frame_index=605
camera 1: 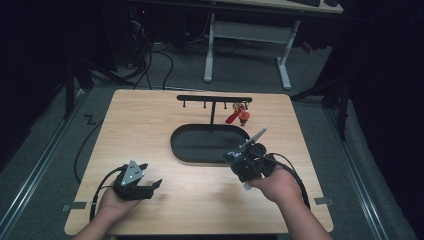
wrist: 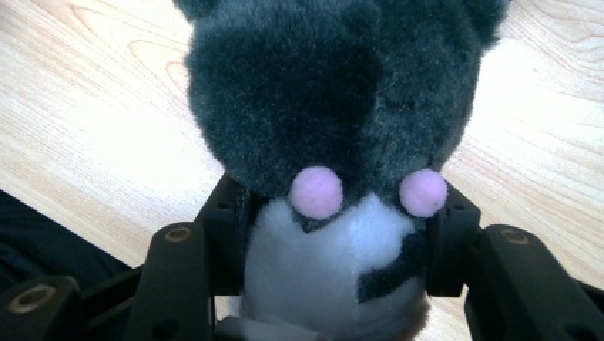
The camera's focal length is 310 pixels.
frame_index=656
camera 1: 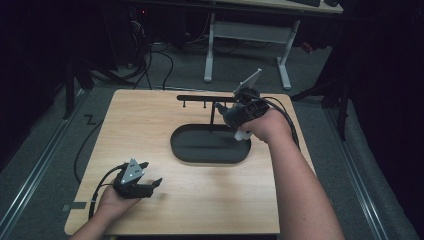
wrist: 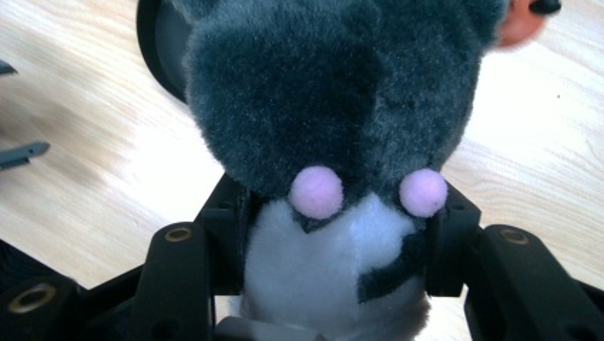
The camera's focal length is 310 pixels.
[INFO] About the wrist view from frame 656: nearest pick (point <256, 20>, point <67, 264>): point <256, 20>
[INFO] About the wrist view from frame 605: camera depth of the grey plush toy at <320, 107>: 2.7 inches
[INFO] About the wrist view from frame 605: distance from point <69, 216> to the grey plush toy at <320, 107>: 9.3 inches
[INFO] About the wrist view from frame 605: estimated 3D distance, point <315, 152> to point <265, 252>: 1.2 inches
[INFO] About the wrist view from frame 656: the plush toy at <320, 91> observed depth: 2.6 inches
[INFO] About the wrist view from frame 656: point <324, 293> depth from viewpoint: 2.9 inches
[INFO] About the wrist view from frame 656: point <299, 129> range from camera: 2.7 inches
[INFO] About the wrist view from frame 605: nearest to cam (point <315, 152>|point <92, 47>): point <315, 152>
